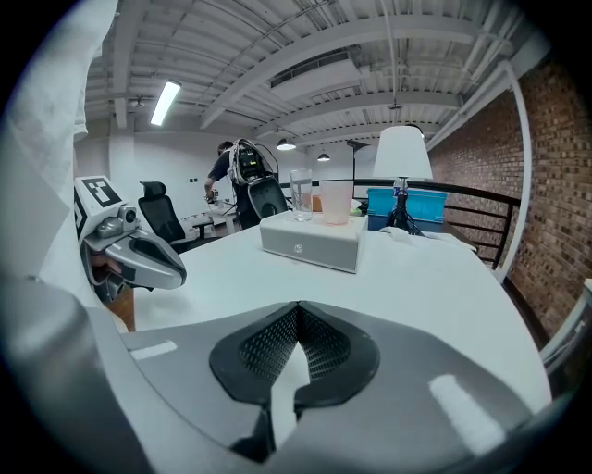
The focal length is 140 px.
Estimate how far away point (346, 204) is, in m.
0.29
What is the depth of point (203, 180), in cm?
305.8
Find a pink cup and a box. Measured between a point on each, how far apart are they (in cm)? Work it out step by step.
Pink cup: pixel (336, 193), depth ≈ 28.4 cm
Box: pixel (315, 243), depth ≈ 27.4 cm
Difference in the image plane ≈ 11.4 cm
Depth difference = 28.4 - 27.4 = 1.0 cm
Distance = sqrt(difference in the image plane^2 + depth difference^2) = sqrt(11.4^2 + 1.0^2) = 11.4 cm
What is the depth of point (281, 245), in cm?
32.7
